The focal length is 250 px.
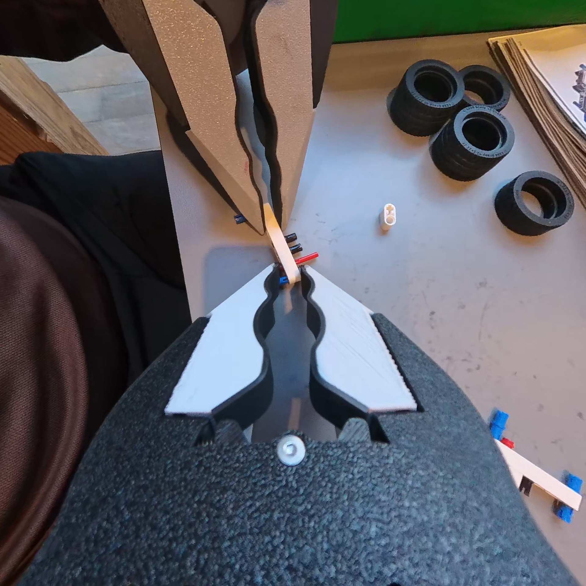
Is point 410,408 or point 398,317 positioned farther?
point 398,317

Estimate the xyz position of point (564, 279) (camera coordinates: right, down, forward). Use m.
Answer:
(0.183, -0.009, 0.166)

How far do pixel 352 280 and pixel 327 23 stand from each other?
12.2 centimetres

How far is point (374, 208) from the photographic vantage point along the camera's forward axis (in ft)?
0.554

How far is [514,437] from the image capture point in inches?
5.59

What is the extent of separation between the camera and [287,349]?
0.476 feet

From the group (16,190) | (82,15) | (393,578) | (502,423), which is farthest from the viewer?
(16,190)

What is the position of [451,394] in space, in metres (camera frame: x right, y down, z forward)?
(0.044, 0.028, 0.068)

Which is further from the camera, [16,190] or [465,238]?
[16,190]

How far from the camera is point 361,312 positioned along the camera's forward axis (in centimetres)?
9.8

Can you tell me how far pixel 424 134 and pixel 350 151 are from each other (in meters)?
0.057

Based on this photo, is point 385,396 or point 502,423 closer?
point 385,396

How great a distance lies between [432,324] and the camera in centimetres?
15.4

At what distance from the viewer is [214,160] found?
0.389 feet

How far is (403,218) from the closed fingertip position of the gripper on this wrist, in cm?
8.6

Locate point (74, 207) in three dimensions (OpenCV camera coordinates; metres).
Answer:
(-0.224, -0.087, 0.252)

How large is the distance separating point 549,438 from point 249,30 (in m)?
0.258

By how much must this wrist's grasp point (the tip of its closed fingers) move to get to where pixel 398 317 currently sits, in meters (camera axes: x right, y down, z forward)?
(0.066, 0.029, 0.001)

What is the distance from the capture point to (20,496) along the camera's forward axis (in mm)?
139

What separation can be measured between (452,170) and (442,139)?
0.022 meters

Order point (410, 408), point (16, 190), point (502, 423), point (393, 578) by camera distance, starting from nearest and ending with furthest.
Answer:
point (393, 578), point (410, 408), point (502, 423), point (16, 190)

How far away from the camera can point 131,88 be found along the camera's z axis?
3.203 feet

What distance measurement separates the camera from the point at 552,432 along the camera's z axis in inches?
5.66

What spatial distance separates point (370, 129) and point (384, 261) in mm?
103

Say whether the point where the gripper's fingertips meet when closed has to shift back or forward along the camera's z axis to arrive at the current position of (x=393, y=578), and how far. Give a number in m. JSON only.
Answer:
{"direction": "back", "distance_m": 0.116}

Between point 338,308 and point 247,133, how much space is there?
0.150 meters

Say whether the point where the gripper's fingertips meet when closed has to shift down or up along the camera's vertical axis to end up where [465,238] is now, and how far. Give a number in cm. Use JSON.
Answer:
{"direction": "up", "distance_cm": 2.3}
